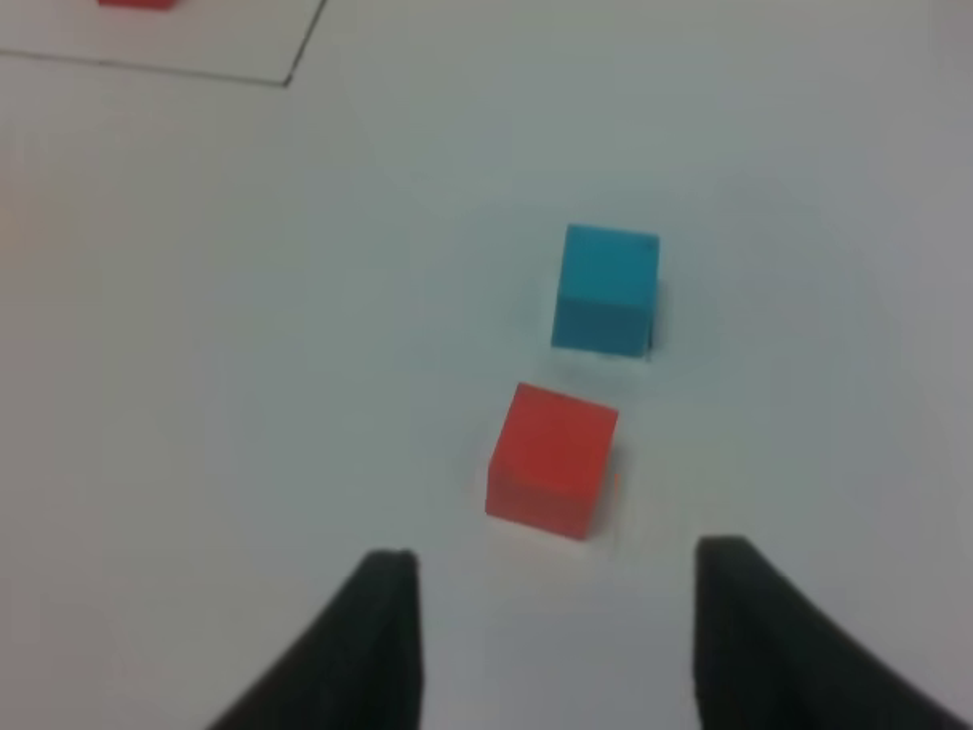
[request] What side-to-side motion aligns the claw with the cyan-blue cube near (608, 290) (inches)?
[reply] right by 2 in
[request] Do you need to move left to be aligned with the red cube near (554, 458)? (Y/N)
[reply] N
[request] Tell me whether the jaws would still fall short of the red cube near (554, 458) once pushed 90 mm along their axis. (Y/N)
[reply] Y
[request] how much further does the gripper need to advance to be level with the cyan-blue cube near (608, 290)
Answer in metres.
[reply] about 0.28 m
